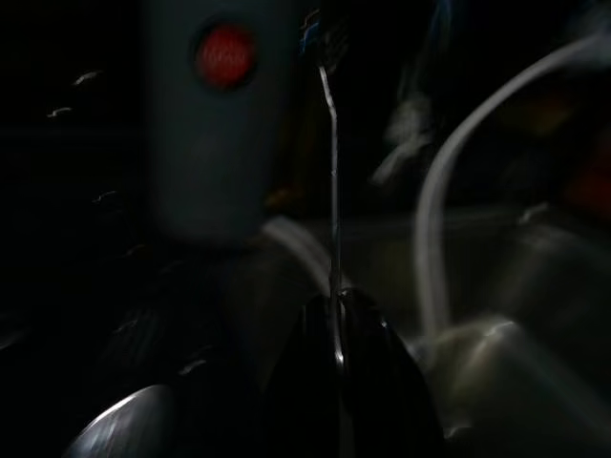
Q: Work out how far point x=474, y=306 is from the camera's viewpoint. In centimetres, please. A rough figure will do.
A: 59 centimetres
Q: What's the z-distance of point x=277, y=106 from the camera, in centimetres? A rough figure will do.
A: 31 centimetres
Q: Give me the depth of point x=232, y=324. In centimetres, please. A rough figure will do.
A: 29 centimetres
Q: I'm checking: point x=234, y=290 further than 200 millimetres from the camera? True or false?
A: true
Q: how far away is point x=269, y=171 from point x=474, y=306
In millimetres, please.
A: 415 millimetres
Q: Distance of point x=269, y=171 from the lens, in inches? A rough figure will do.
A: 14 inches
